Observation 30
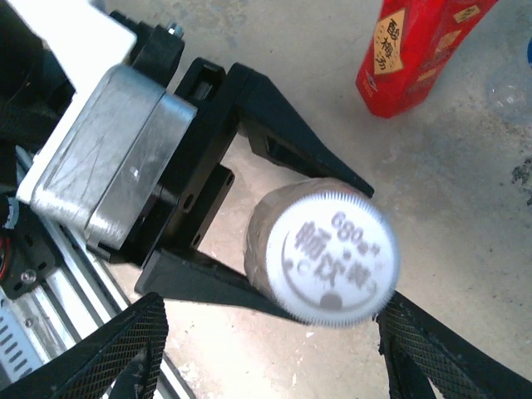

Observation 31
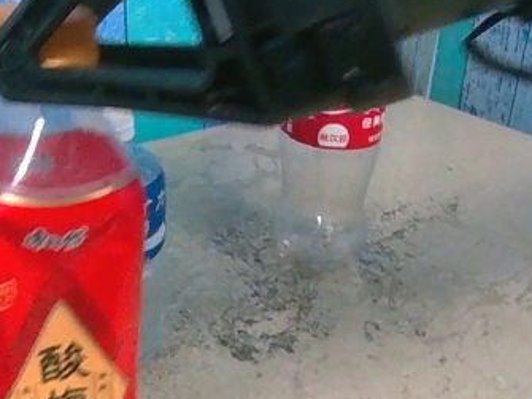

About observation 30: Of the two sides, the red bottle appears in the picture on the right.
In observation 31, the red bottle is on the left.
